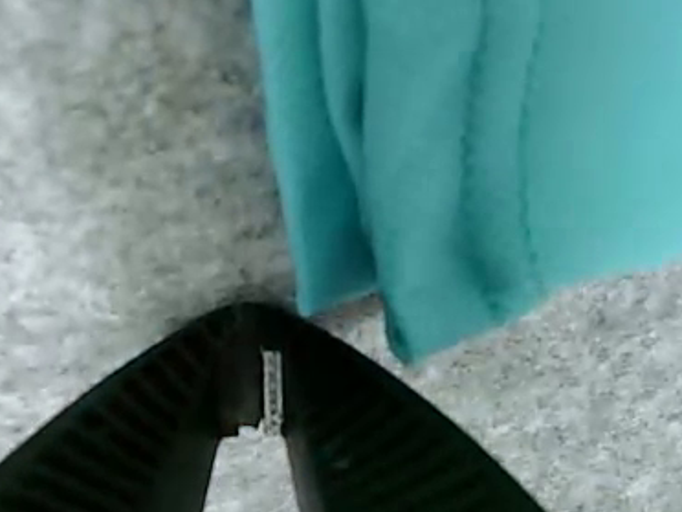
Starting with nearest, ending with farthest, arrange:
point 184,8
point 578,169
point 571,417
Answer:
1. point 184,8
2. point 578,169
3. point 571,417

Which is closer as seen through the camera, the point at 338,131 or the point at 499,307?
the point at 338,131

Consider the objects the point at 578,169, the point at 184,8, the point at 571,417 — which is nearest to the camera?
the point at 184,8

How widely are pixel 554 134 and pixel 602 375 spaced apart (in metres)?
0.057

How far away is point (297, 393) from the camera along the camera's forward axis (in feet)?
0.359

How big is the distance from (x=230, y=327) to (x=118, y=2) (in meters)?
0.048

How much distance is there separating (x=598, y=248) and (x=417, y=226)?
0.031m

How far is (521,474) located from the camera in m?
0.167

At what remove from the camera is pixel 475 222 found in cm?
11.8

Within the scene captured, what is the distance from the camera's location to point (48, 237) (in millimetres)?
105

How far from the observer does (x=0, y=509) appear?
87 millimetres

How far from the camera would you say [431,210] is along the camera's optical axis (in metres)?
0.113

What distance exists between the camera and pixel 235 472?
142 mm

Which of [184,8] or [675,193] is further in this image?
[675,193]

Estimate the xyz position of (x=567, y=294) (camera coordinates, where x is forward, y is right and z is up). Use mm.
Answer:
(136, 36, -6)

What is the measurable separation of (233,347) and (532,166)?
48 mm

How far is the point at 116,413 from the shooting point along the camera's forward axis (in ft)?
0.334

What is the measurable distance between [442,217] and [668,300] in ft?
0.164

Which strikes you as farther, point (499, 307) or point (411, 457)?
point (499, 307)

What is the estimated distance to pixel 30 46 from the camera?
0.087 m

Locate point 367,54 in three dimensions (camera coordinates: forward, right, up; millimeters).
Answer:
(98, 3, 24)

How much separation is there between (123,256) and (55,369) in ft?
0.072

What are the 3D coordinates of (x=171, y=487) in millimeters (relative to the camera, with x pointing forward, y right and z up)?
(96, -19, -26)
